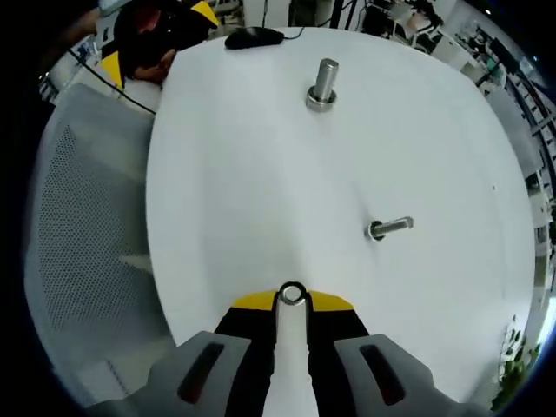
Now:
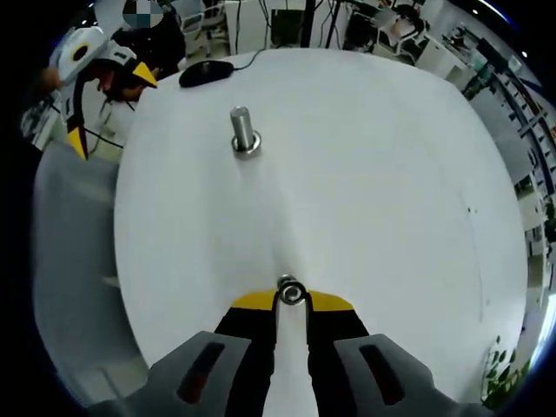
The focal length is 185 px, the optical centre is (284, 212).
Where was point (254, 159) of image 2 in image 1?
[326, 113]
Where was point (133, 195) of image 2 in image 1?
[177, 145]
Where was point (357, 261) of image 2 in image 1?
[425, 213]
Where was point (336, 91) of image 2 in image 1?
[381, 69]
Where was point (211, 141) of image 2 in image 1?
[276, 93]
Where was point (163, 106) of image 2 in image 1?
[207, 65]
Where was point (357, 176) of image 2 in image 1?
[414, 140]
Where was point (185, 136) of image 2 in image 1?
[243, 88]
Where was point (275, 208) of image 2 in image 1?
[356, 158]
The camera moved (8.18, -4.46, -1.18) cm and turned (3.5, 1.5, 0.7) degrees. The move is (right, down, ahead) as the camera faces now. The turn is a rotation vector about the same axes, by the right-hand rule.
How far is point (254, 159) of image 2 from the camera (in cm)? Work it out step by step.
In image 1: (326, 113)
Lens distortion: too large to triangulate
Depth: about 21.9 cm
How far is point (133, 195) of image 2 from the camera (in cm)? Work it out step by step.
In image 1: (177, 145)
Lens distortion: too large to triangulate
Depth: about 20.0 cm
